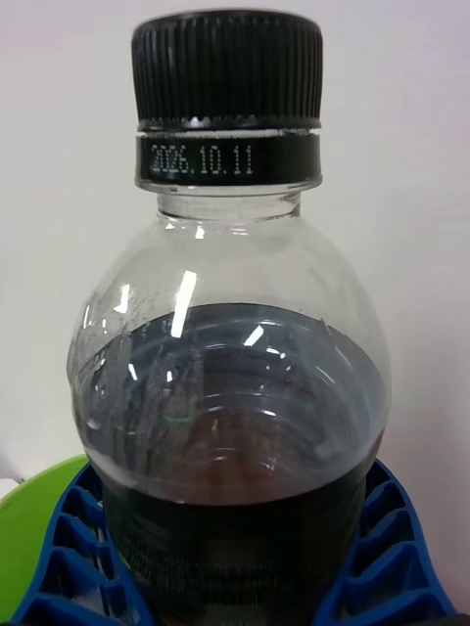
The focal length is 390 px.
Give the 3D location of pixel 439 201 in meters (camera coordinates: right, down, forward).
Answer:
(0.160, -0.088, 0.294)

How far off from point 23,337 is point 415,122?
46.7cm

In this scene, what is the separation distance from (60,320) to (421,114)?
399mm

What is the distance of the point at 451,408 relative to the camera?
1.160ft

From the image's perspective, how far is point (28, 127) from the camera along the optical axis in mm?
338

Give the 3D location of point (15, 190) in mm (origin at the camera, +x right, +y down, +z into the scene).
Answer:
(-209, -122, 369)

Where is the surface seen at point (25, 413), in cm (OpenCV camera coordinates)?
(-30.2, 14.4, 56.4)

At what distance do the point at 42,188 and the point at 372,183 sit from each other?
0.975 ft

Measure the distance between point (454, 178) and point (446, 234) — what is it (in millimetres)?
42

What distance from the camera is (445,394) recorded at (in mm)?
351

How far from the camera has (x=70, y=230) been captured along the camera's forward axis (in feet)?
1.235

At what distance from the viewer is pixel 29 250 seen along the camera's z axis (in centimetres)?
39.8

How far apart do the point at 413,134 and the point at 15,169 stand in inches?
13.66

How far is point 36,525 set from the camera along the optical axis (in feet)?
1.038

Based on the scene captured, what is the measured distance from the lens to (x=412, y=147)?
0.283m

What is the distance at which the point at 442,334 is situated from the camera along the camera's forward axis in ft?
1.090

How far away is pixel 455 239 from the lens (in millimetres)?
301

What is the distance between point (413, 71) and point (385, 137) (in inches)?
1.71
